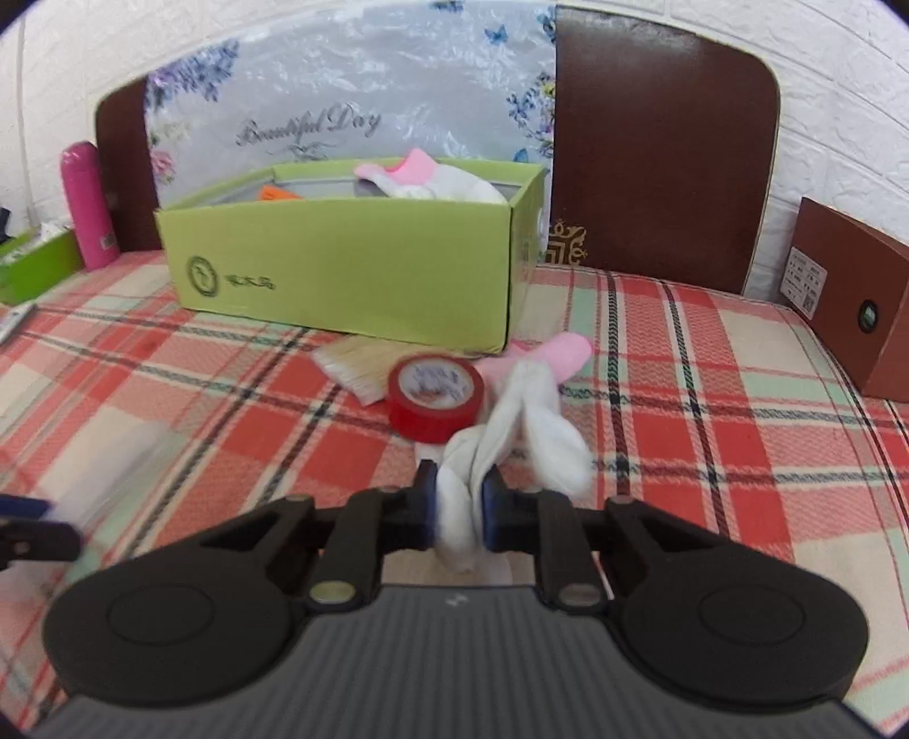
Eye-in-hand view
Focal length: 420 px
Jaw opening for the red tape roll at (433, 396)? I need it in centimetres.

~4cm.

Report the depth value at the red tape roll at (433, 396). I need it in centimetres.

~19cm.

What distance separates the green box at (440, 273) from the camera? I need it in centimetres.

~22cm.

